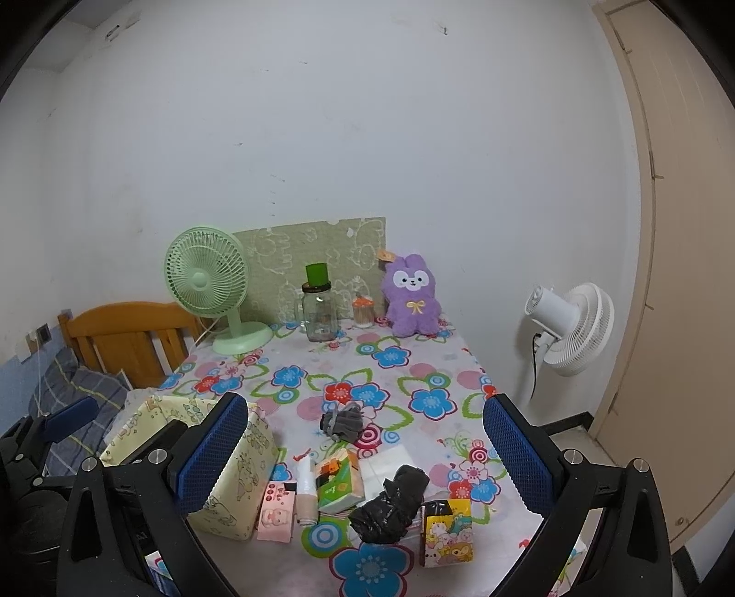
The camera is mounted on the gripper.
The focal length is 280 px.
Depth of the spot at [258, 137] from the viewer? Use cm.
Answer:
Depth: 63.7 cm.
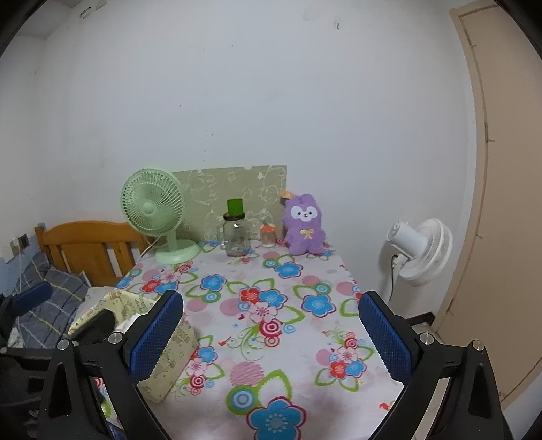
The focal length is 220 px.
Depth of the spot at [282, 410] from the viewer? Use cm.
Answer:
Depth: 22.5 cm.
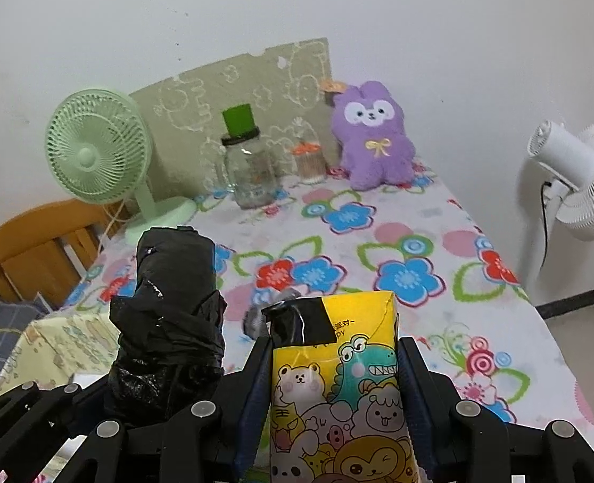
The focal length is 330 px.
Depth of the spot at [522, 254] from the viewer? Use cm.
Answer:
Depth: 81.9 cm.
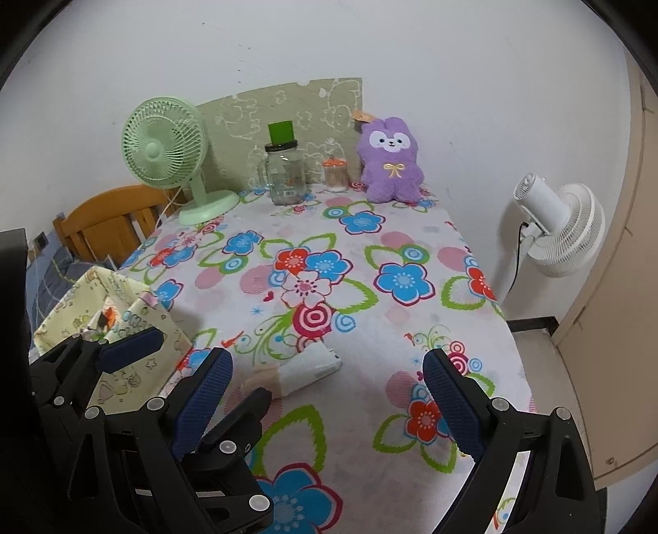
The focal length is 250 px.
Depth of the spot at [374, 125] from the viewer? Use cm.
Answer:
Depth: 50.5 cm.
